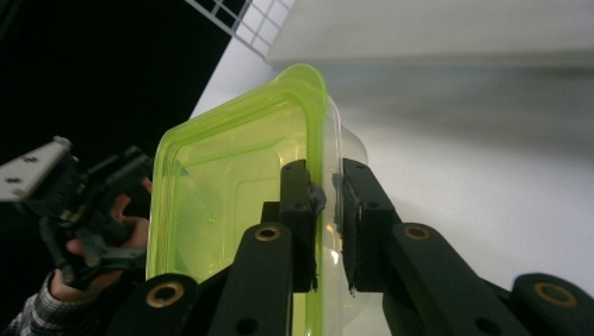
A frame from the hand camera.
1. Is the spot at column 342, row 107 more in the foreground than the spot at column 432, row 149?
No.
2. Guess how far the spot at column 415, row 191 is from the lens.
Close to 18cm.
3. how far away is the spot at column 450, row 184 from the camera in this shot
16cm or so.
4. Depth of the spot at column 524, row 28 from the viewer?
The depth is 15cm.
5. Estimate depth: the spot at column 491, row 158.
Maybe 15cm.
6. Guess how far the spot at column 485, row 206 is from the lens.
Close to 15cm.
